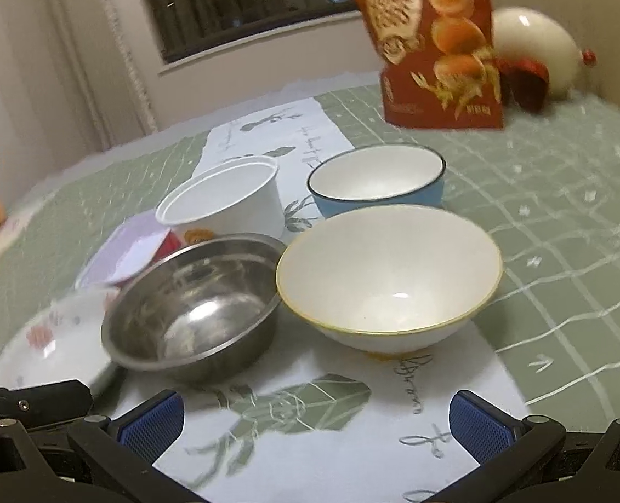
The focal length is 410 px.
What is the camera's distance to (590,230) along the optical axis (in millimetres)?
340

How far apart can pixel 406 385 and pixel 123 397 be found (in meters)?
0.240

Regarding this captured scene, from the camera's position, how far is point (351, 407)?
0.845 ft

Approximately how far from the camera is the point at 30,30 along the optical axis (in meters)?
1.663

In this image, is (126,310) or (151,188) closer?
(126,310)

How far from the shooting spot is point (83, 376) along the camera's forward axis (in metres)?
0.352

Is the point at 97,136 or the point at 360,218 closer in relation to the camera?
the point at 360,218

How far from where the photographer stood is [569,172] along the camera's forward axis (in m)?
0.443

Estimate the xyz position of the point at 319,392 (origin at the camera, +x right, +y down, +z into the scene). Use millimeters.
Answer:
(6, 99, 276)

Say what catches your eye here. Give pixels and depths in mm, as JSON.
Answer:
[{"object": "cream ornament", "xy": [535, 51], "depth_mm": 616}, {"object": "plate", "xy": [52, 343], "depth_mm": 398}, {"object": "steel bowl", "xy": [195, 305], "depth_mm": 376}, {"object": "white bowl", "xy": [387, 278], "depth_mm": 327}]

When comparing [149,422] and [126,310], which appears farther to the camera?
[126,310]

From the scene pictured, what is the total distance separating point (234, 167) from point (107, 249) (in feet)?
0.696

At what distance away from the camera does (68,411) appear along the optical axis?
159 mm

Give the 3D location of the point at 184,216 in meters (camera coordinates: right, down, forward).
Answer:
(-0.151, -0.044, 0.477)

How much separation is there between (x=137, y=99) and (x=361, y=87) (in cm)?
160.8

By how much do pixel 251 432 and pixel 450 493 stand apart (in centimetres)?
22.9

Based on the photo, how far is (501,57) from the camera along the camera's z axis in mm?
664

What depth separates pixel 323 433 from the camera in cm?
24.6
